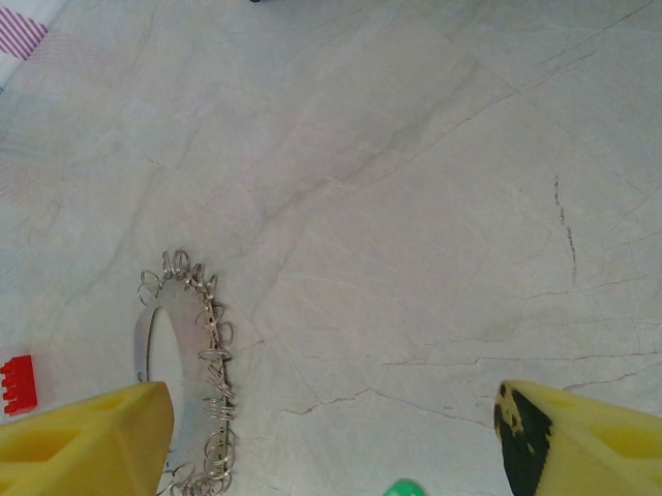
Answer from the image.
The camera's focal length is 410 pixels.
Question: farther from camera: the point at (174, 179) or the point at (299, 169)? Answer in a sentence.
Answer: The point at (174, 179) sits farther back.

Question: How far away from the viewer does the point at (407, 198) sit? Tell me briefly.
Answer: Somewhere near 21.0 centimetres.

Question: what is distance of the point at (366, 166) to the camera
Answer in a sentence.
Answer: I'd estimate 22.6 centimetres.

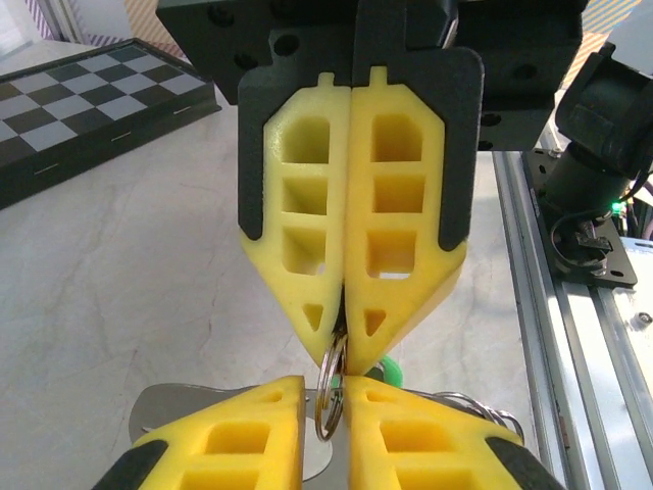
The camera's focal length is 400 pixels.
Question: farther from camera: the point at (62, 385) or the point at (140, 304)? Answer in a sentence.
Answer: The point at (140, 304) sits farther back.

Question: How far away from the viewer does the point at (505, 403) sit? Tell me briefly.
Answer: Somewhere near 27.1 centimetres.

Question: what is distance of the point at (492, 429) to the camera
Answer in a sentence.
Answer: I'd estimate 6.6 centimetres.

